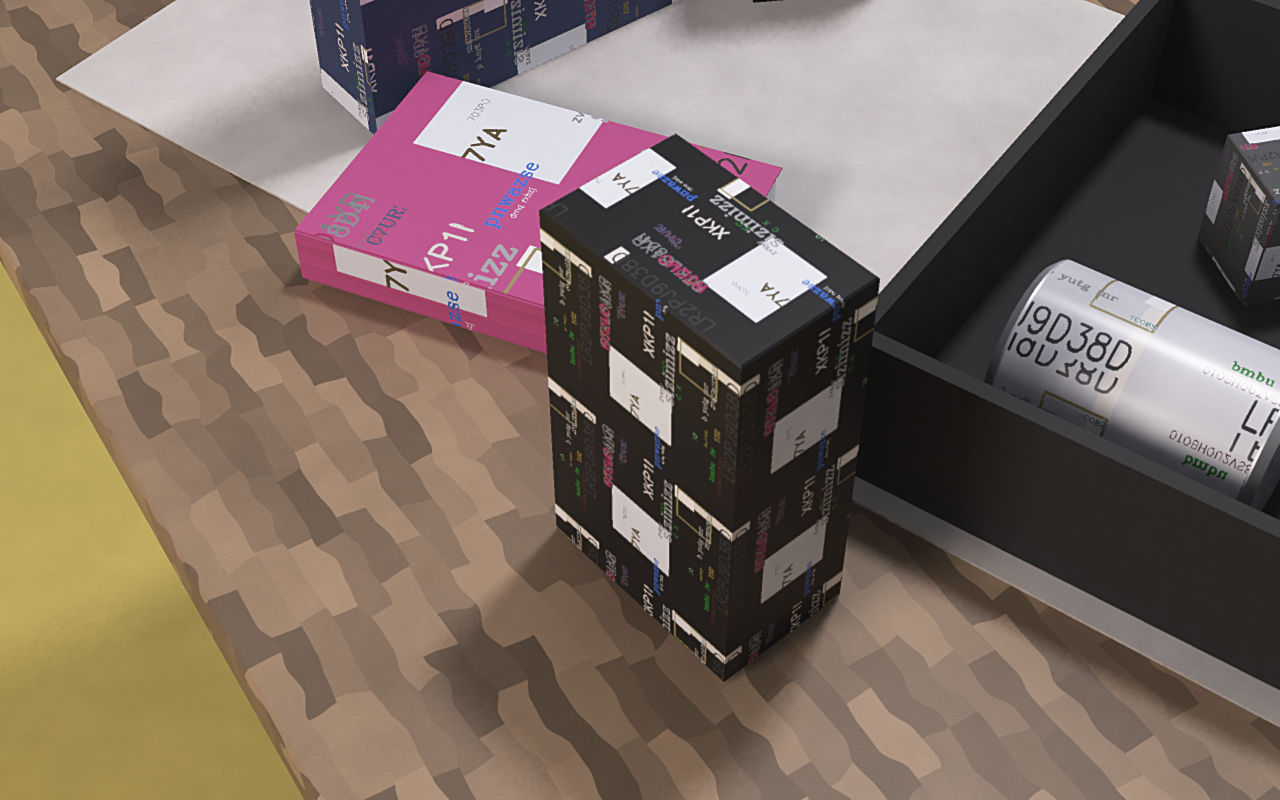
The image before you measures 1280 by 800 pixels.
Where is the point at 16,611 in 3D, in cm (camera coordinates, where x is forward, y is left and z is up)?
(154.6, 52.3, -17.7)

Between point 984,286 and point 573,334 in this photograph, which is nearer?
point 573,334

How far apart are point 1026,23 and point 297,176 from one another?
383 mm

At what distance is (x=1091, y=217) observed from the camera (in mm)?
849

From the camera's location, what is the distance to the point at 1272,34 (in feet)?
2.781

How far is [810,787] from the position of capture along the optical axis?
0.650 m

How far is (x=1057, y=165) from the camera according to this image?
819 mm

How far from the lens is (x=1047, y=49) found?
37.08 inches

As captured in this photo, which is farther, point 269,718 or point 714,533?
point 269,718

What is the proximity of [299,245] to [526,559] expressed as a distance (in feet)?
0.629

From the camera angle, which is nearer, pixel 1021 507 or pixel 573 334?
pixel 573 334

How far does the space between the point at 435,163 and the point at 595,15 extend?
15.0 centimetres

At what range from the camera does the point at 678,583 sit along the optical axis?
0.667 meters

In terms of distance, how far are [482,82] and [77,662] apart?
801mm

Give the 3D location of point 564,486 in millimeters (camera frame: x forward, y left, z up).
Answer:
(703, 29, -33)

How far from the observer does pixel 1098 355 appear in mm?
694

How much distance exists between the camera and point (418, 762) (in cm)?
65.7

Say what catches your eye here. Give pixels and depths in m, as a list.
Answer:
- box [704,397]: 0.584 m
